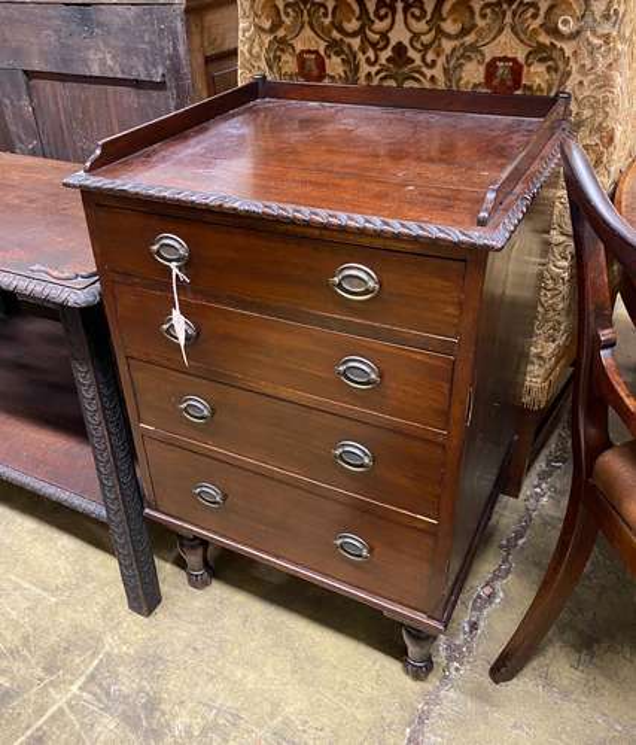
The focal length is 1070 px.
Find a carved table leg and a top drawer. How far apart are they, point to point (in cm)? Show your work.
Carved table leg: pixel (110, 452), depth: about 166.7 cm
Top drawer: pixel (289, 273), depth: about 136.2 cm
Difference in the image plane: about 38.0 cm
Depth difference = 166.7 - 136.2 = 30.5 cm
Straight-line distance = sqrt(difference in the image plane^2 + depth difference^2) = sqrt(38.0^2 + 30.5^2) = 48.7 cm
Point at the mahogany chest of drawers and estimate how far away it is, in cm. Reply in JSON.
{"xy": [328, 325], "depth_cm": 137.5}
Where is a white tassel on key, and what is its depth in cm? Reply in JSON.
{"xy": [177, 312], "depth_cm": 146.8}
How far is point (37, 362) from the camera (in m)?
2.19
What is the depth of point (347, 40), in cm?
171.0
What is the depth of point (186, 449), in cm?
164.6
